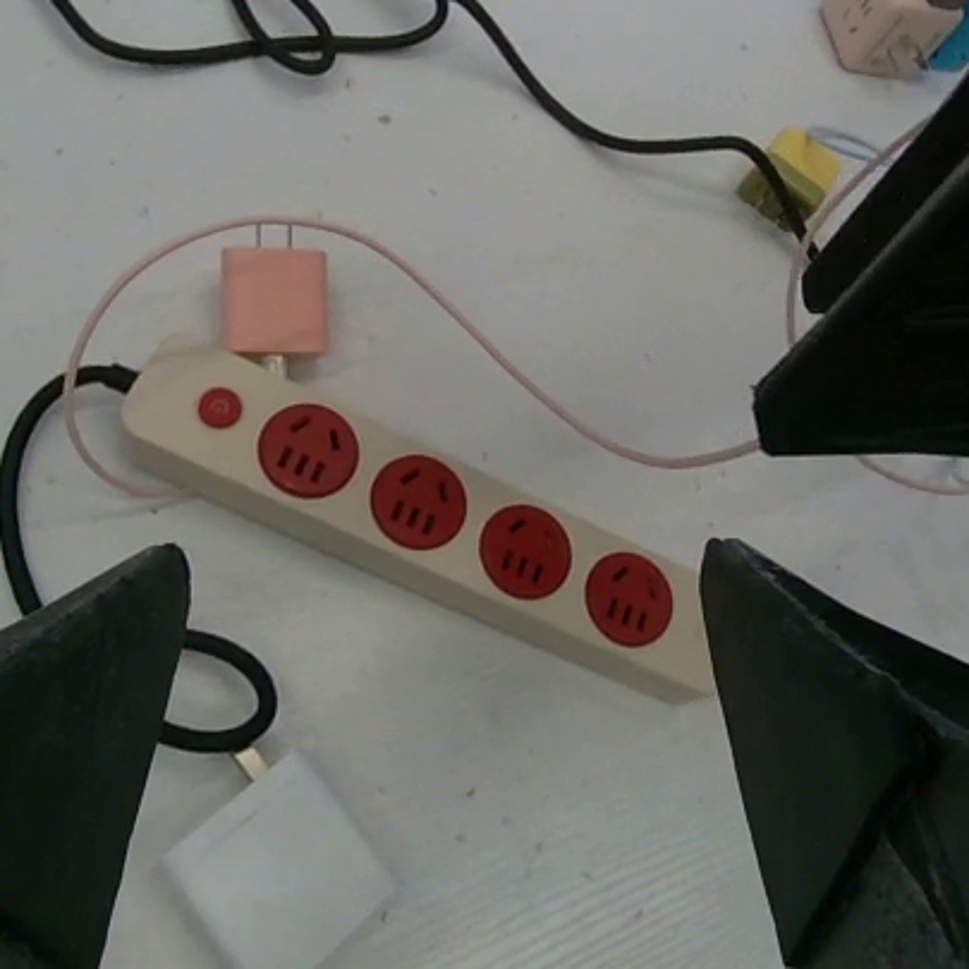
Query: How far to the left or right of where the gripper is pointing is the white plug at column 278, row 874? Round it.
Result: It's 6 cm left.
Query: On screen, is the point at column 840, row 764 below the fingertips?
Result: Yes.
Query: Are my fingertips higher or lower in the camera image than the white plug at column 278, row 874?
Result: The fingertips are higher in the camera image.
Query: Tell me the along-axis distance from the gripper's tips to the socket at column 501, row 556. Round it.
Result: 11 cm or so.
